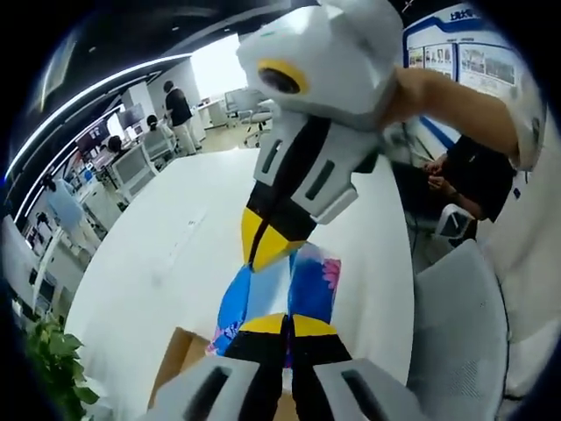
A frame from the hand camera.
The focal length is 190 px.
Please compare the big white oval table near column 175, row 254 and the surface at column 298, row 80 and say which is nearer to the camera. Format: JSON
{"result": "surface at column 298, row 80"}
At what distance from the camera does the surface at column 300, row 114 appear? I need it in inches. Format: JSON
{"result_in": 4}
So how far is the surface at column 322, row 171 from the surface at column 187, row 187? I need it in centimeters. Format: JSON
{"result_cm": 72}
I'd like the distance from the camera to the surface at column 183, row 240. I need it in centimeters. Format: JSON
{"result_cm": 47}
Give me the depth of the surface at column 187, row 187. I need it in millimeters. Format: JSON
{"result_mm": 663}
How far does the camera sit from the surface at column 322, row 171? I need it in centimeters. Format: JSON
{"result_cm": 10}
